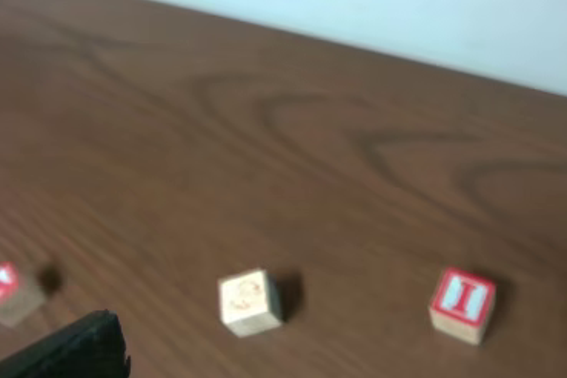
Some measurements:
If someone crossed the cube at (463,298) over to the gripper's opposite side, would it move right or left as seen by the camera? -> left
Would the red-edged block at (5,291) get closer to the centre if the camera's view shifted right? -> no
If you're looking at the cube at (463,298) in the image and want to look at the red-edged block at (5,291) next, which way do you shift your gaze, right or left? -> left
